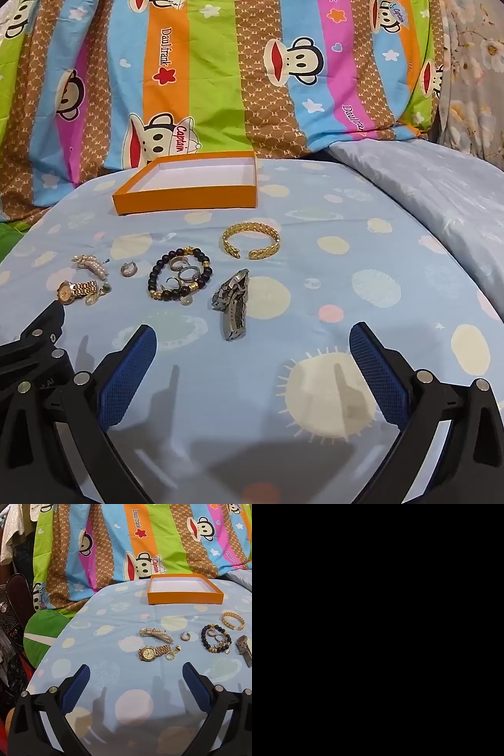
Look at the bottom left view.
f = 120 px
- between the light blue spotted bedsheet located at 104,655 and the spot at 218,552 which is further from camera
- That's the spot at 218,552.
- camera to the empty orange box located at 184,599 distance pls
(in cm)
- It's roughly 26.1 cm from the lens.
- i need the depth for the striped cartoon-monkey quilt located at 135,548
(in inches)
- Approximately 19.8 in.
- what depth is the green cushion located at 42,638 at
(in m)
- Estimated at 0.420 m.
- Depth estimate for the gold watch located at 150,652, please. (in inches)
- I'd say 6.7 in.
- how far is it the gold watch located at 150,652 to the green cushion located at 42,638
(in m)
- About 0.469 m apart.
